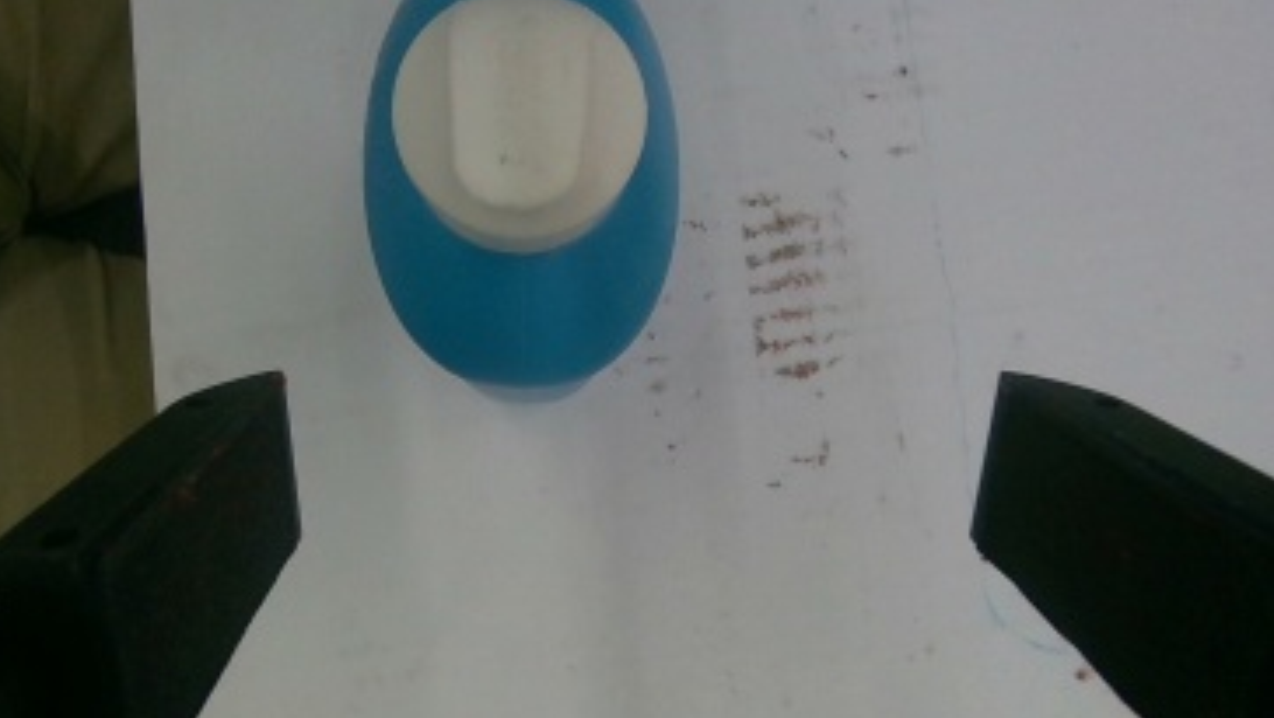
(1) What's the grasp width for the white cap at 519,89? Use mm. No need to be exact. Number only.
Solution: 32
(2) Looking at this photo, what's the depth of the white cap at 519,89? Use mm. No need to be exact. Number only.
Solution: 90
